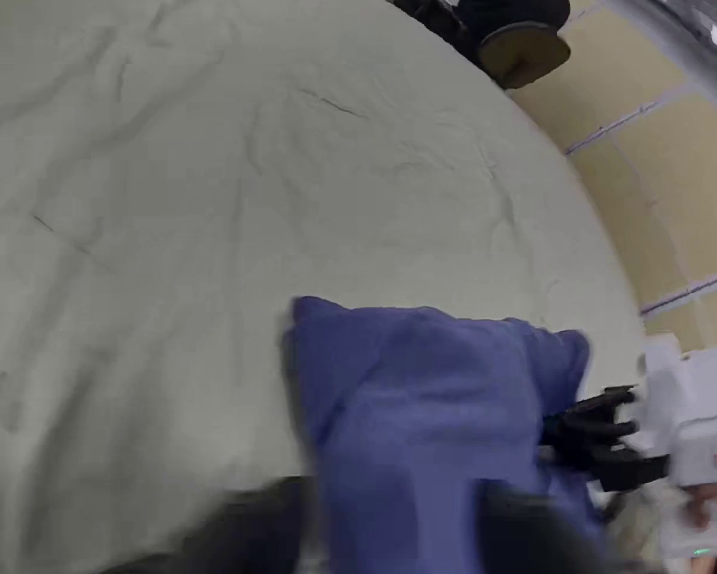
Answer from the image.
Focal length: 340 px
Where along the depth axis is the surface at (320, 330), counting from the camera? 16.3 centimetres.
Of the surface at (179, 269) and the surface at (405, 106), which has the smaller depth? The surface at (179, 269).
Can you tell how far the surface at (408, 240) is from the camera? 25.5 centimetres.
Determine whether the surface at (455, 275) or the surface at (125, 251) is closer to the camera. The surface at (125, 251).
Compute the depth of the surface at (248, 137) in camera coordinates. 20.9 centimetres.
